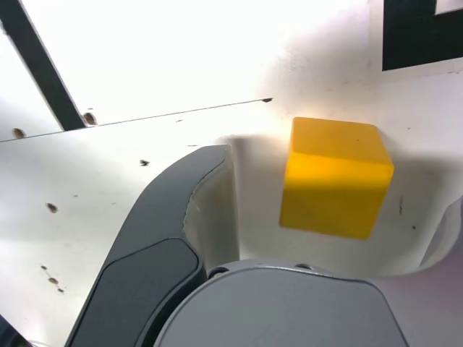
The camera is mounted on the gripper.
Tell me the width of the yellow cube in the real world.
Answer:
Roughly 3.9 cm.
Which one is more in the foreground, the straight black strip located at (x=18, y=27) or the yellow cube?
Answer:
The yellow cube.
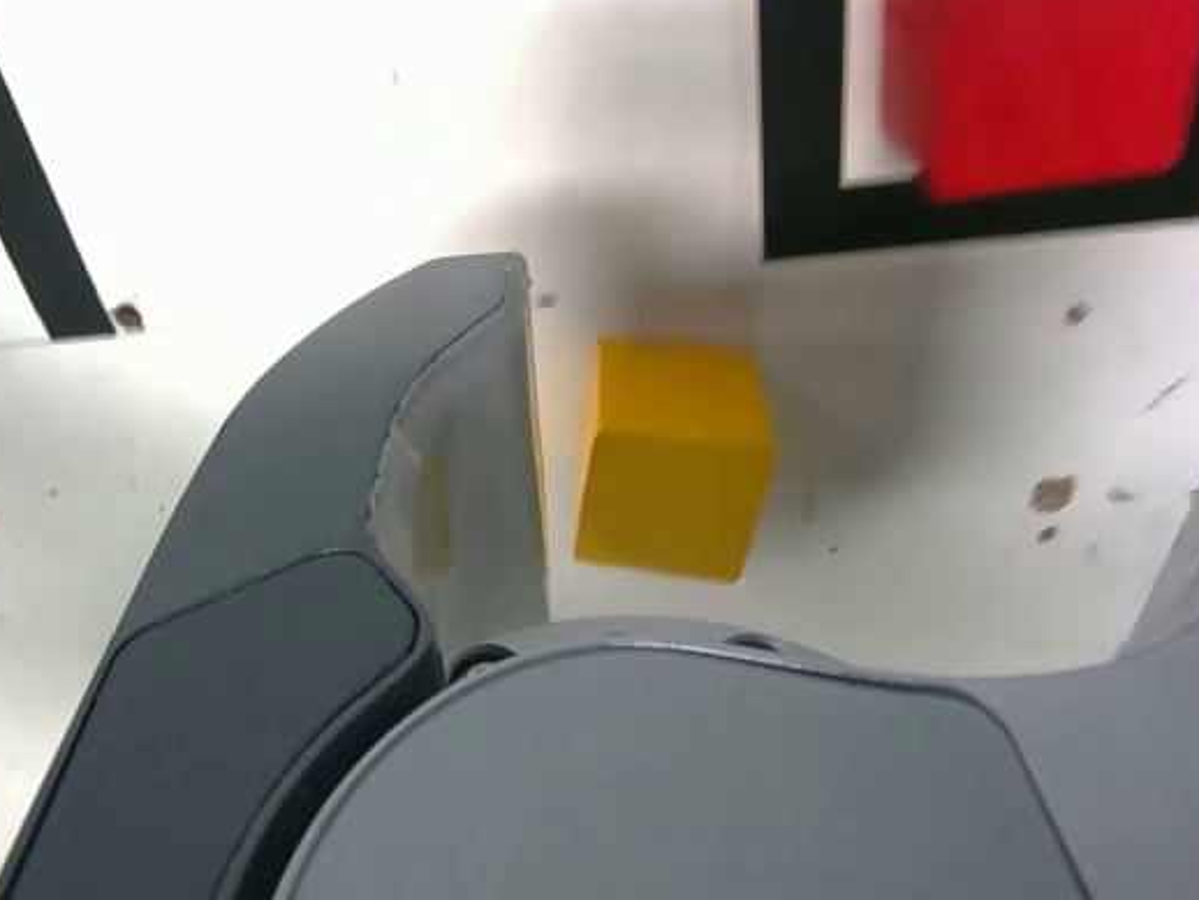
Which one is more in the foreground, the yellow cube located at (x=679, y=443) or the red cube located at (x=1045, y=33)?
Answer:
The red cube.
